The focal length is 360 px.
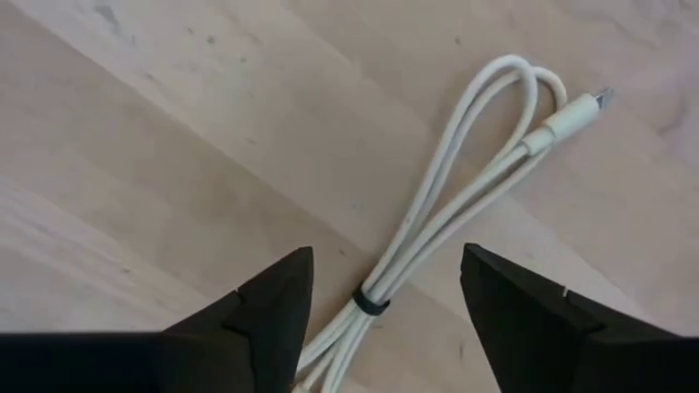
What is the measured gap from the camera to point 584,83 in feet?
0.387

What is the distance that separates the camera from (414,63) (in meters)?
0.111

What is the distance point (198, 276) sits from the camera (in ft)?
0.418

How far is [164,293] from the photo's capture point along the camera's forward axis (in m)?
0.128

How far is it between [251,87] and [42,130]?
6.6 centimetres

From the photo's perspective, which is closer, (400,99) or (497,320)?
(497,320)

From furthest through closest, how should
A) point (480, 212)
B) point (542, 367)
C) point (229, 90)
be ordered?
point (480, 212) > point (229, 90) > point (542, 367)

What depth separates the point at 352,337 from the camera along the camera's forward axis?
0.139 metres

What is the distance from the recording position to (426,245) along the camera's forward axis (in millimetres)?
131

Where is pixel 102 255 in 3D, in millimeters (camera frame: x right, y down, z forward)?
(-87, 20, 122)

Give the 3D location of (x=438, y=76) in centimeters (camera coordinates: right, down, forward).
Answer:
(2.8, -3.9, 11.3)

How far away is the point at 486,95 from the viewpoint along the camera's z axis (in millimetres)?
116

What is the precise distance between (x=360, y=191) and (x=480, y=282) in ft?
0.164

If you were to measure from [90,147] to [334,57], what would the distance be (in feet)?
0.272

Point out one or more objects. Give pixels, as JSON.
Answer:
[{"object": "bundled white USB cable", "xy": [459, 207]}]

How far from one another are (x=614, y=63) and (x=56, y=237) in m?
0.198

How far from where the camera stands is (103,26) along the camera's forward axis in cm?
10.1
